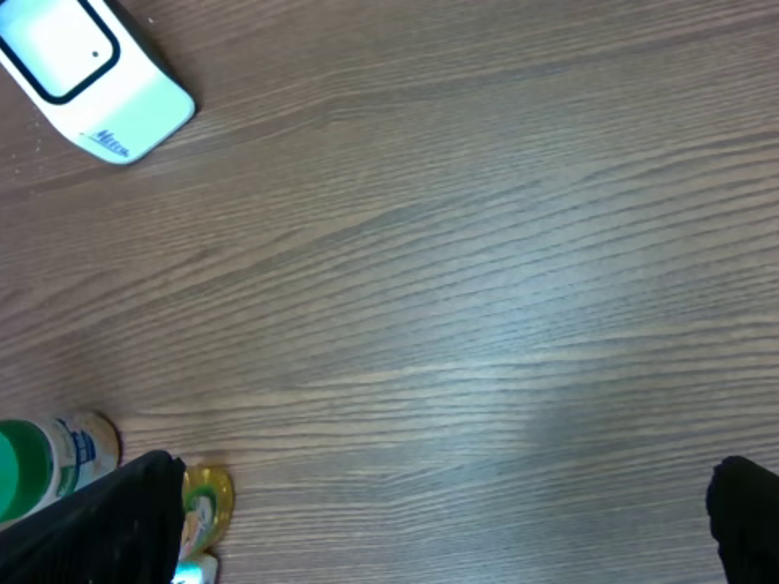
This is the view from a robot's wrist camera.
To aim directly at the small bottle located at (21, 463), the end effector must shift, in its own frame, down.
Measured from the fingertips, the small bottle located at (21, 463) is 38.1cm away.
